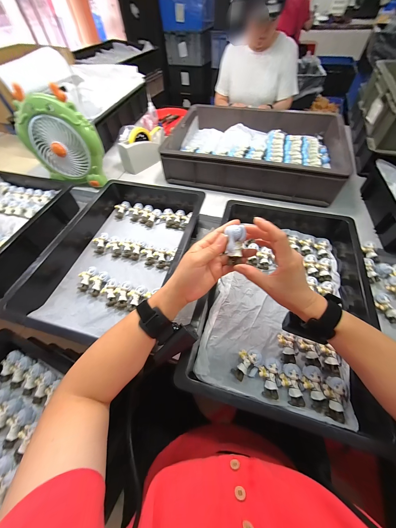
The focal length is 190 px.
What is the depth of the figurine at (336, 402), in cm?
31.6
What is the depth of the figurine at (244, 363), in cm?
35.4
